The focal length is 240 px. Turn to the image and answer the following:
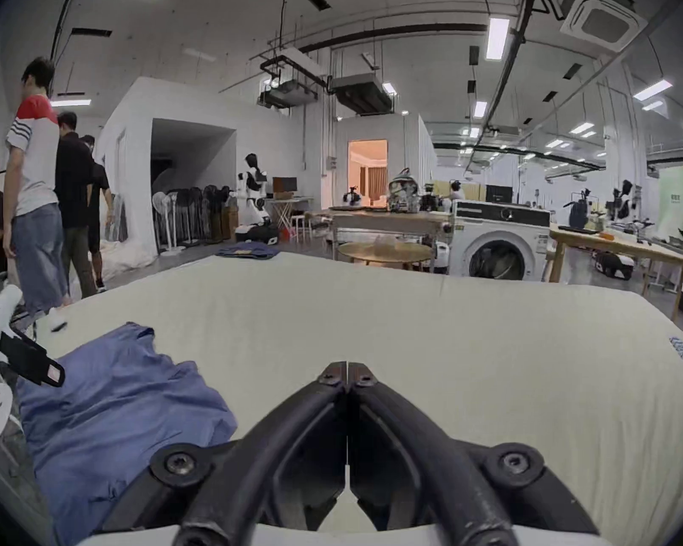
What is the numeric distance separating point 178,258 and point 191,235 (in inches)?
46.69

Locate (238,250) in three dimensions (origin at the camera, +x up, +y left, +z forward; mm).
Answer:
(99, 472, 1043)

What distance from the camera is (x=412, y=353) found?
0.440 m

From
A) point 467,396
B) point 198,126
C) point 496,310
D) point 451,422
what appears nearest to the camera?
point 451,422

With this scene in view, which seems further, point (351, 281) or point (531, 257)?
point (531, 257)

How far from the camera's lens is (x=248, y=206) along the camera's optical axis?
3735 mm

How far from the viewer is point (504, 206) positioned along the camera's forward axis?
3.622 ft

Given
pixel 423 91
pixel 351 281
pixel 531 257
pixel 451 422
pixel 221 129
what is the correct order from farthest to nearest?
pixel 423 91
pixel 221 129
pixel 531 257
pixel 351 281
pixel 451 422

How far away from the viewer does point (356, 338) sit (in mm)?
492

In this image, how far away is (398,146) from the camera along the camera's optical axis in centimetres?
565.0

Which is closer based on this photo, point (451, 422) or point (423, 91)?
point (451, 422)

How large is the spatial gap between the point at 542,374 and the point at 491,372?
4.28 inches

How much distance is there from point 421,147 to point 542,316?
6.693 metres

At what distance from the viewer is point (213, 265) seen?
920mm

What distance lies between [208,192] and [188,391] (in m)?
5.033

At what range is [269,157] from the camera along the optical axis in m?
5.276

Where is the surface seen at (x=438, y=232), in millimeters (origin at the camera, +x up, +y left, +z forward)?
(268, -649, 1517)

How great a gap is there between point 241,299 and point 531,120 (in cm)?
1032.4

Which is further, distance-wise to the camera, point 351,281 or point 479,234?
point 479,234

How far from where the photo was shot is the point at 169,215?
353.3 centimetres

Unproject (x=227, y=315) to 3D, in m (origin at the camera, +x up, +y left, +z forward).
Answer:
(-0.108, 0.283, 0.556)

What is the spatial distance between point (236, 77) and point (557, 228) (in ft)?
23.078

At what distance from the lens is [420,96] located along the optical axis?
6.960m
